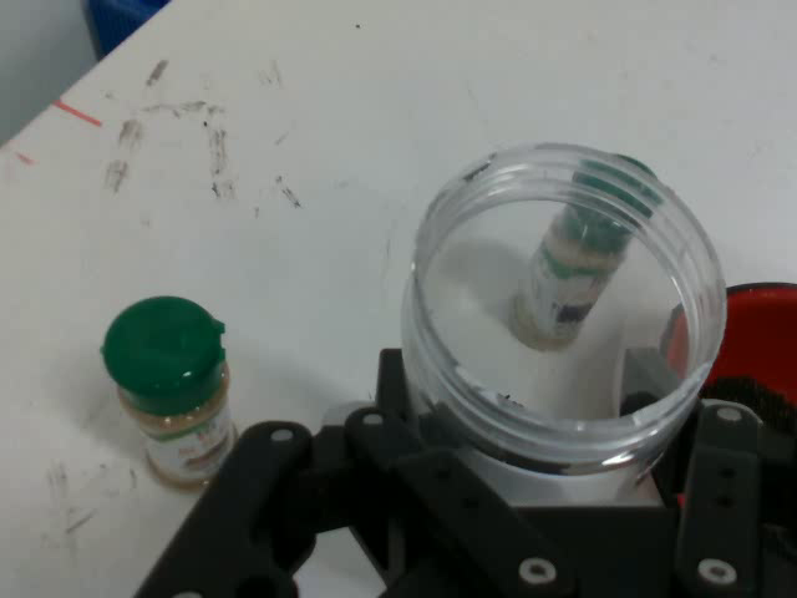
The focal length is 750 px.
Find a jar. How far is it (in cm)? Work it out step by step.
Location: (162, 348)
Endpoints: (119, 398), (228, 385)
Size in pixels = sqrt((228 - 119)**2 + (398 - 385)**2) = 110 px
Real size ~ 3.6 cm
Depth = focal length * real size / size in pixels = 750 * 3.6 / 110 = 24.5 cm
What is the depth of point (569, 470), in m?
0.148
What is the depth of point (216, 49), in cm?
46.8
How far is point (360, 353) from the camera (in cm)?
36.5
